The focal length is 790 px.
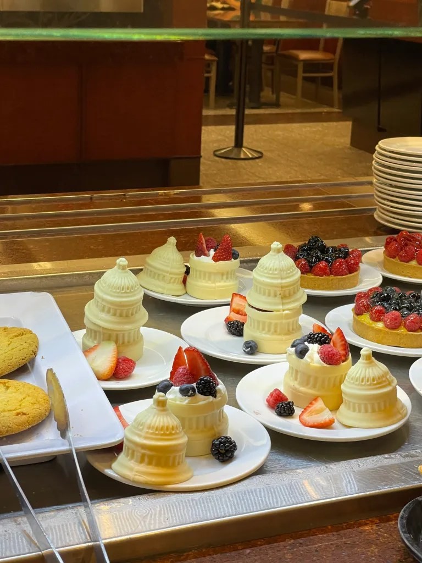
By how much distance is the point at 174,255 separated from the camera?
4.36ft

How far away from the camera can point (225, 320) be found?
1229mm

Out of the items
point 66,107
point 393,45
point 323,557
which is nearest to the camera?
point 323,557

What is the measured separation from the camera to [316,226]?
1.62m

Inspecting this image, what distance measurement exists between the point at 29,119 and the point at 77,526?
1.75 m

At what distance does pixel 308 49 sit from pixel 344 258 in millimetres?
1788

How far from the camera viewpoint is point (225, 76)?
3244 mm

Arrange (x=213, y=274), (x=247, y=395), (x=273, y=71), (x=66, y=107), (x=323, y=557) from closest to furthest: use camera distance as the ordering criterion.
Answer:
(x=323, y=557), (x=247, y=395), (x=213, y=274), (x=66, y=107), (x=273, y=71)

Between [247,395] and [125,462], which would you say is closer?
[125,462]

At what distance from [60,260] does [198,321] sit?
0.29 metres

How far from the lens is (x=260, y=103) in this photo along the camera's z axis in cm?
386

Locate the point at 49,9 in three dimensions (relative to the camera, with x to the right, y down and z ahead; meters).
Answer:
(-0.21, -0.35, 1.02)

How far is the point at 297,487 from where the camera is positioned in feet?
2.53

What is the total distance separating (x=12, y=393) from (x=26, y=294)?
342 mm

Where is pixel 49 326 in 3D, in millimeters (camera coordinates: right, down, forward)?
(-221, 62, 1078)

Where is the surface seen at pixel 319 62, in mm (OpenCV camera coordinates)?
(493, -993, 3570)

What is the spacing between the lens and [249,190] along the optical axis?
5.81 ft

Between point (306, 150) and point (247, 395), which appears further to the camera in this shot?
point (306, 150)

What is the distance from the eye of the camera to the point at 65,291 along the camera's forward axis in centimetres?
126

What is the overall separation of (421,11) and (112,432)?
33.2 inches

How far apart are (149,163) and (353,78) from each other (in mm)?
2226

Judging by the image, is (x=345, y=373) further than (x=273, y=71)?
No

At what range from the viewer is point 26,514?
2.34ft
